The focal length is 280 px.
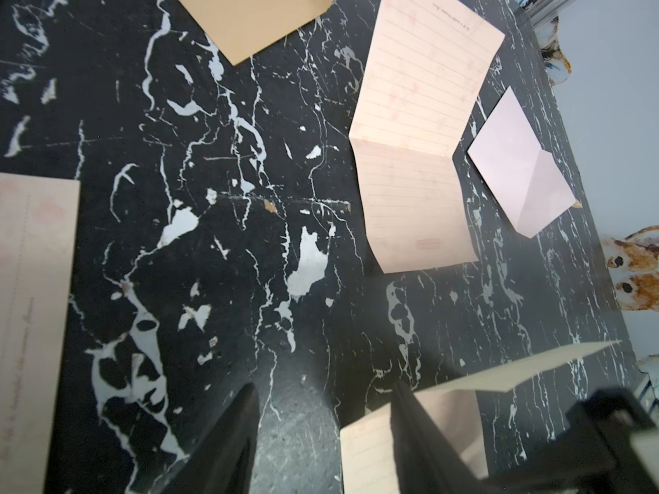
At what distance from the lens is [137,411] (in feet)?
0.371

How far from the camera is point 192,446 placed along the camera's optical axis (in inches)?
4.77

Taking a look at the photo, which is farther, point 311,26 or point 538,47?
point 538,47

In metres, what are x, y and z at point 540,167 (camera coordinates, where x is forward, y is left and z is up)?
(0.418, -0.318, 0.113)

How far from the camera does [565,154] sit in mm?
520

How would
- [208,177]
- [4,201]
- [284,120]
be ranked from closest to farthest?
[4,201], [208,177], [284,120]

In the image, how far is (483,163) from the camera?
32.2 centimetres

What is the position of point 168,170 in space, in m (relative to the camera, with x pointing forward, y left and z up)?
(0.137, 0.081, 0.036)

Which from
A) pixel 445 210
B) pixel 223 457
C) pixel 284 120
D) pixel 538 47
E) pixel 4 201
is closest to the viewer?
pixel 223 457

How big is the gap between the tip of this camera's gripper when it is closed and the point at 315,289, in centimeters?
7.7

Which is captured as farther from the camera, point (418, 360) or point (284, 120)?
point (418, 360)

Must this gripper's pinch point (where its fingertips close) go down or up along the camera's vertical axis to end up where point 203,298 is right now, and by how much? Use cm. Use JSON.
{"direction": "up", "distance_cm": 2.5}

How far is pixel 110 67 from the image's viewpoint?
0.430 ft

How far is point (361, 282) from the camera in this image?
0.190 meters

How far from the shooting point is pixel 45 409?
9.9 centimetres

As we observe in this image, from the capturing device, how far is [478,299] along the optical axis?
0.263m

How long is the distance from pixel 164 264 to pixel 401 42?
0.203 metres

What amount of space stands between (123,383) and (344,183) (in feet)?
0.524

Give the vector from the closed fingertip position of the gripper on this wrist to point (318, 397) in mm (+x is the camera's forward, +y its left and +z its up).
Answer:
(61, 5, -31)

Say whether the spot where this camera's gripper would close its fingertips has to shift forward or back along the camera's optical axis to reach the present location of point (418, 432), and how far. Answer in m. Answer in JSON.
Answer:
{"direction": "back", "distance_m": 0.025}

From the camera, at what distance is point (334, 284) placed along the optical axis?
6.99 inches

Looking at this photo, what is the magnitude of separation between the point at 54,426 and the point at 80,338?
1.12 inches

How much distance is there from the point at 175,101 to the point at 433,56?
186mm

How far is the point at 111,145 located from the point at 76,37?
52 mm

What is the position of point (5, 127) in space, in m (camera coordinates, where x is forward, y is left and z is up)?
(0.107, 0.129, 0.045)

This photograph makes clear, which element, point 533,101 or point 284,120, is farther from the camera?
point 533,101

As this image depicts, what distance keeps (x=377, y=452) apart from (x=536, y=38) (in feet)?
2.580
